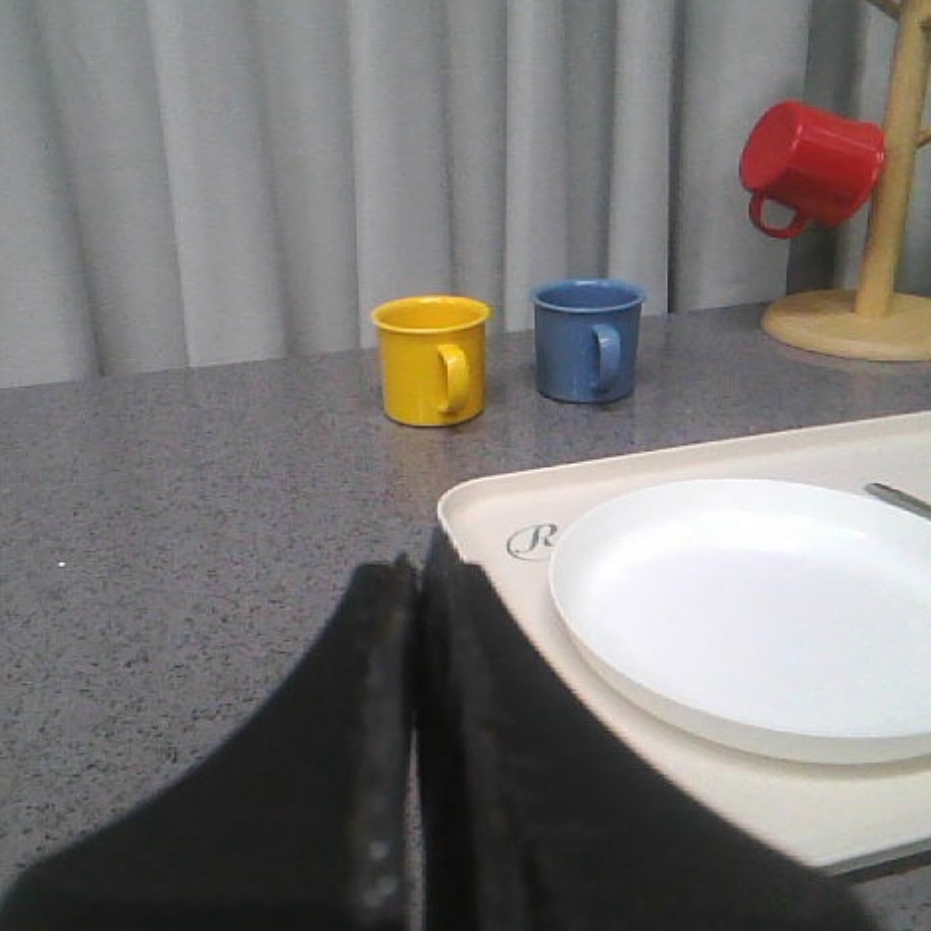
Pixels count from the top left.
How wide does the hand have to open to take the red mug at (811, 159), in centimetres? 9.6 cm
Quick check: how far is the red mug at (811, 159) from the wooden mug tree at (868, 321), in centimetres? 15.2 cm
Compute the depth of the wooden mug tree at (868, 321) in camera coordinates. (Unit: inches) 29.9 in
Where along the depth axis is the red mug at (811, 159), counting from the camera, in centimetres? 68.0 cm
